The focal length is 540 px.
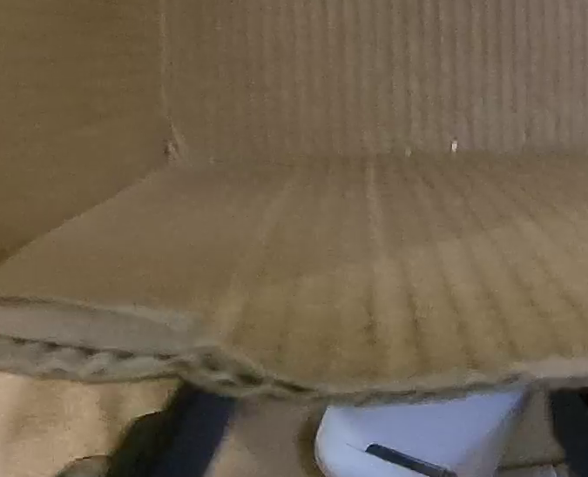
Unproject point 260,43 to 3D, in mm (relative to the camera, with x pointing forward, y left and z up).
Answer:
(125, 9, 47)

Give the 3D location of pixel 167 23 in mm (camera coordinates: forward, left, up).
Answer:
(127, 34, 54)

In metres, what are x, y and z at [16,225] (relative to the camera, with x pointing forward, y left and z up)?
(0.083, 0.048, 0.002)

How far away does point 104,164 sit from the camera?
0.109 metres

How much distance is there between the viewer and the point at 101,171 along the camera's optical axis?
10.9 centimetres

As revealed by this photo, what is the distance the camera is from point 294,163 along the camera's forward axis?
0.130m

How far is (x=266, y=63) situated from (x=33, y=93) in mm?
59

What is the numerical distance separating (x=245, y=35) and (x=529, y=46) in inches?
2.75

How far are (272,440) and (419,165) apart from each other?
0.077 metres

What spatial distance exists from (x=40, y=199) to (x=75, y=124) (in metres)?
0.018

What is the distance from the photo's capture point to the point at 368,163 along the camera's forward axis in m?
0.124

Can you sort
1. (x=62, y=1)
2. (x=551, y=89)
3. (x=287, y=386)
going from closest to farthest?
(x=287, y=386)
(x=62, y=1)
(x=551, y=89)

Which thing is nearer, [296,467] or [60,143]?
[60,143]

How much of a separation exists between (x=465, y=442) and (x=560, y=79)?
0.297ft

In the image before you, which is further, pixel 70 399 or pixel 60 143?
pixel 70 399

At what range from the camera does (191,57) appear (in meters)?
0.128

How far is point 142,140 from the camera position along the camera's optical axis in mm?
124

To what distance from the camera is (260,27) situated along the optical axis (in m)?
0.124

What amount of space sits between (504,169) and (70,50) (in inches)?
3.83

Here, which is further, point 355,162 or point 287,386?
point 355,162

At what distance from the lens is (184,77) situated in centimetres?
12.9

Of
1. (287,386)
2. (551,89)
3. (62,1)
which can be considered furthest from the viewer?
(551,89)

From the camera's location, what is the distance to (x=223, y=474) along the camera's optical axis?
5.15 inches
